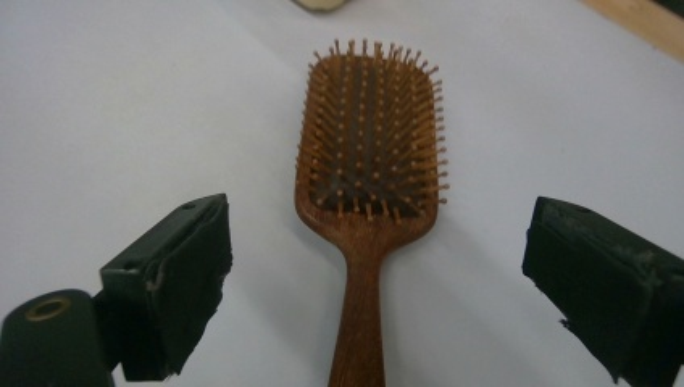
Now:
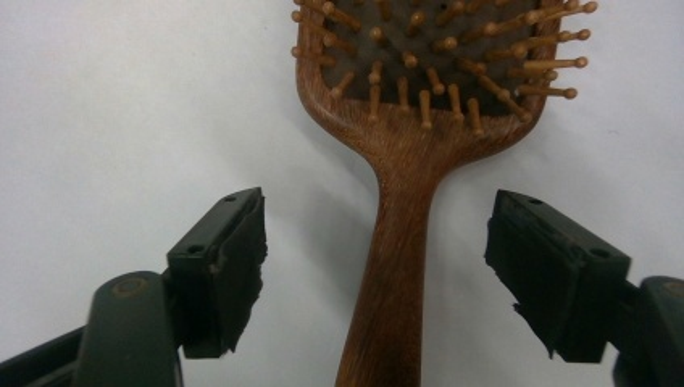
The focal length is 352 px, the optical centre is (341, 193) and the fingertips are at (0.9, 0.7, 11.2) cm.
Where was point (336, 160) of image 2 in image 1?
[318, 253]
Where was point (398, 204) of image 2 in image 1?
[359, 270]
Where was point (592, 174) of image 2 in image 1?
[480, 256]
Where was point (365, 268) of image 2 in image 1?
[340, 316]
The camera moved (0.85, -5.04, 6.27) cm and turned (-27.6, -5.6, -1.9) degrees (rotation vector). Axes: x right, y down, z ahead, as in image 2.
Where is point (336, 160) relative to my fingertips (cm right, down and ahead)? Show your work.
Same point in image 1: (318, 253)
Lens distortion: small
With the camera's turn undone = (318, 253) rotated by (27.6, 5.6, 1.9) degrees = (354, 79)
Disparity in y = 79 - 160 = -81 px
Pixels from centre = 79 - 193 = -114 px
Depth = (focal length * move down - pixels from centre * move ahead) / disparity = (352 * (-5.04) - (-114) * 6.27) / (-81) = (-1774.08 - (-714.78)) / (-81) = -1059.3 / (-81) = 13.1 cm
Right of the camera = (x - centre x) * depth / focal length = (336 - 341) * 13.1 / 352 = -0.2 cm
Down from the camera = (y - centre y) * depth / focal length = (160 - 193) * 13.1 / 352 = -1.2 cm
Offset = (right, down, depth) - fingertips = (-0.2, -1.2, 13.1) - (0.9, 0.7, 11.2) = (-1.1, -1.9, 1.9) cm
Would the fingertips close on that exact spot? no
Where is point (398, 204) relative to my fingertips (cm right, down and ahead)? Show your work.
Same point in image 1: (359, 270)
Lens distortion: small
With the camera's turn undone = (359, 270) rotated by (27.6, 5.6, 1.9) degrees = (395, 98)
Disparity in y = 98 - 204 = -106 px
Pixels from centre = 98 - 193 = -95 px
Depth = (focal length * move down - pixels from centre * move ahead) / disparity = (352 * (-5.04) - (-95) * 6.27) / (-106) = (-1774.08 - (-595.65)) / (-106) = -1178.43 / (-106) = 11.1 cm
Right of the camera = (x - centre x) * depth / focal length = (398 - 341) * 11.1 / 352 = 1.8 cm
Down from the camera = (y - centre y) * depth / focal length = (204 - 193) * 11.1 / 352 = 0.3 cm
Offset = (right, down, depth) - fingertips = (1.8, 0.3, 11.1) - (0.9, 0.7, 11.2) = (0.9, -0.4, -0.1) cm
Would the fingertips close on that exact spot? yes
